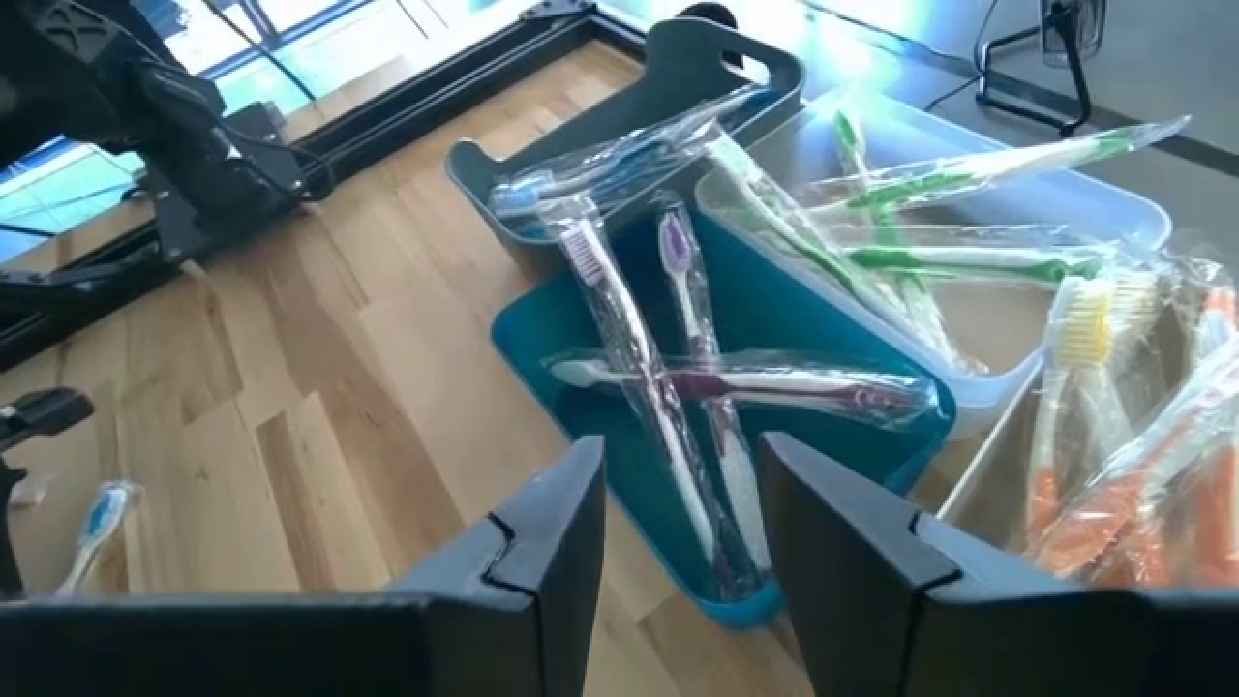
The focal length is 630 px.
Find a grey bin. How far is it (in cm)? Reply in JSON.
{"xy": [686, 78], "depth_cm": 44.5}
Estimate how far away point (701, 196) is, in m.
0.317
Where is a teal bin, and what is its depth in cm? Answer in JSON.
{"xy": [771, 316], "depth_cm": 29.7}
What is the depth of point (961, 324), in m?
0.303
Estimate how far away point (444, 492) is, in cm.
33.6
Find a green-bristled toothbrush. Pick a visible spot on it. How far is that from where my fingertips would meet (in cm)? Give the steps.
Where the fingertips would meet: at (692, 454), depth ≈ 10.9 cm
Green-bristled toothbrush: at (1038, 264), depth ≈ 26.5 cm
Ahead = object depth − fingertip depth = 26.5 − 10.9 = 15.6 cm
Right of the fingertips ≈ 16.3 cm
Down from the fingertips ≈ -5.4 cm
Straight-line distance = √(ahead² + right² + down²) = √(15.6² + 16.3² + (-5.4)²) = 23.2 cm
